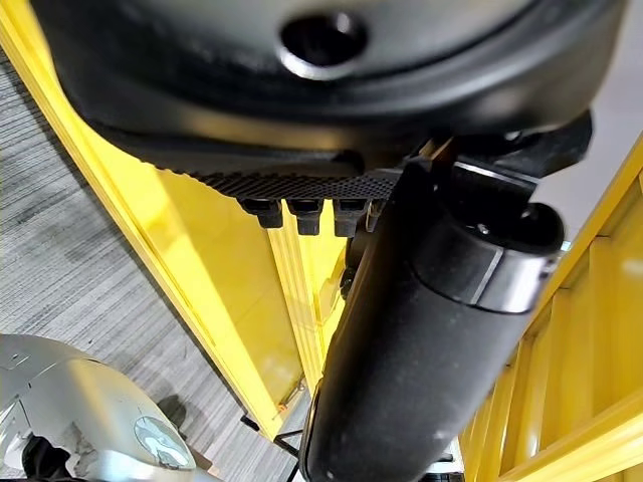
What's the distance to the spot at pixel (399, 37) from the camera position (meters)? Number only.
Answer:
0.045
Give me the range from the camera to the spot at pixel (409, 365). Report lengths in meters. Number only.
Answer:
0.081
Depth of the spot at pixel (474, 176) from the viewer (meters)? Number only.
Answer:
0.065
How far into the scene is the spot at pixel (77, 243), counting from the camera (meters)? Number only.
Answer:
0.671
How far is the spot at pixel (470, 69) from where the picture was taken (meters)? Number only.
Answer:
0.046
